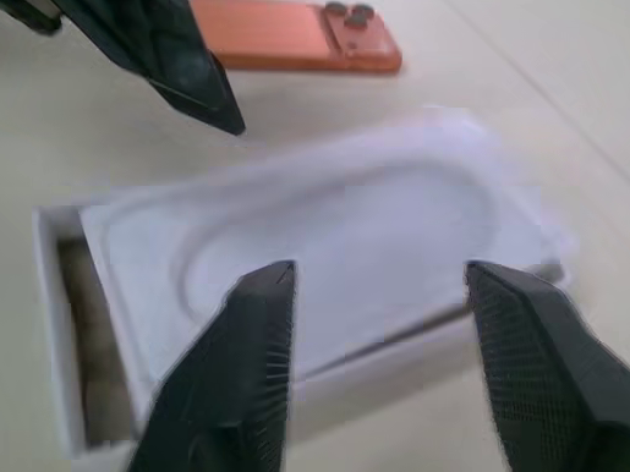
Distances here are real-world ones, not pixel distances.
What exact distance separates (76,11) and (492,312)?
0.449 feet

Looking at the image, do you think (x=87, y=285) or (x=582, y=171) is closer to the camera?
(x=87, y=285)

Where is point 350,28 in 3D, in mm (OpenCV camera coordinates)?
(24, -137, 319)

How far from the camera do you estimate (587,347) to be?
0.207ft

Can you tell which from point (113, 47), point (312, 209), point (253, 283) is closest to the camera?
point (253, 283)

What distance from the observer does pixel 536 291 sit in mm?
74

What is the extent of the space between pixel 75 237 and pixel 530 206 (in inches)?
7.95

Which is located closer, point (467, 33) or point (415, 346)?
point (415, 346)

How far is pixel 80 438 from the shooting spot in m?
0.14

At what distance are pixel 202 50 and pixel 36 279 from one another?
9.8cm

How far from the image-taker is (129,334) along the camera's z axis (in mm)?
162

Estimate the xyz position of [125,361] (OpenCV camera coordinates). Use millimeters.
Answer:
(-61, 40, 156)

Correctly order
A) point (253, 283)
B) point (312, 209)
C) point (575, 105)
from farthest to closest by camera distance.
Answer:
point (575, 105), point (312, 209), point (253, 283)

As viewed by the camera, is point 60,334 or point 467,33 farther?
point 467,33

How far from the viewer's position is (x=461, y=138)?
264mm

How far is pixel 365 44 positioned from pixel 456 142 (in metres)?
0.10

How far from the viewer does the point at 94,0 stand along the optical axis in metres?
0.14

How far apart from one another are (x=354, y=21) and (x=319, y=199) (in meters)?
0.16

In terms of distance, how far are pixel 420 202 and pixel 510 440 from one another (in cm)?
15.7

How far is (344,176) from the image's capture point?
229mm

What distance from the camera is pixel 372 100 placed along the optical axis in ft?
0.92

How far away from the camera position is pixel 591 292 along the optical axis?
199mm

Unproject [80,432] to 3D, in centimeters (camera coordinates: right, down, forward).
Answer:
(-6.8, 5.7, 14.1)
